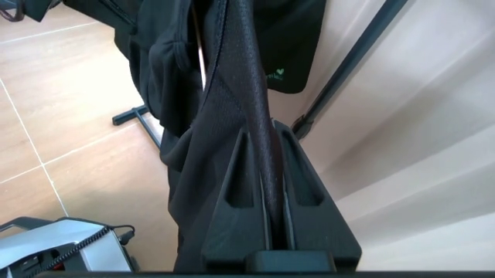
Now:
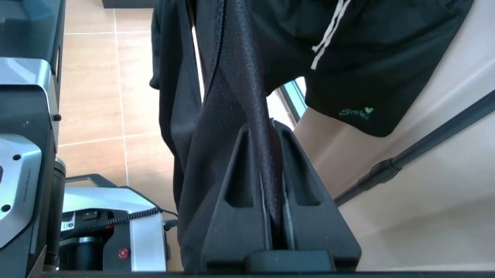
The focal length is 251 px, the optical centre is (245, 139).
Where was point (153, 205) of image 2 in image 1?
[101, 226]
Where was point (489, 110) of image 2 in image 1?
[364, 54]
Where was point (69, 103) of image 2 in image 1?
out of view
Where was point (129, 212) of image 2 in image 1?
[76, 243]
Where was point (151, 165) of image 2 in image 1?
[86, 185]
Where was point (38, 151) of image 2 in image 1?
out of view
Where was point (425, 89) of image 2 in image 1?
[322, 40]
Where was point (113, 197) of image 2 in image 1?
[51, 234]
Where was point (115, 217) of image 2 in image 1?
[61, 253]
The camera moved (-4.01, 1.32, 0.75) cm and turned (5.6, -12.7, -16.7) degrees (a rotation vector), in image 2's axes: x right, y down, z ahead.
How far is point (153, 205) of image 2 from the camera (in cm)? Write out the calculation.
Same point in image 1: (101, 226)
Lens distortion: small
Without the rotation = (101, 226) rotated by (-5.6, 12.7, 16.7) degrees = (144, 209)
Parallax in x = 144 − 153 = -9 px, too small to triangulate
Depth ≈ 87.8 cm
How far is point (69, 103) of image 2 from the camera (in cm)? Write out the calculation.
Same point in image 1: out of view, so can't triangulate
Depth ≈ 127.8 cm
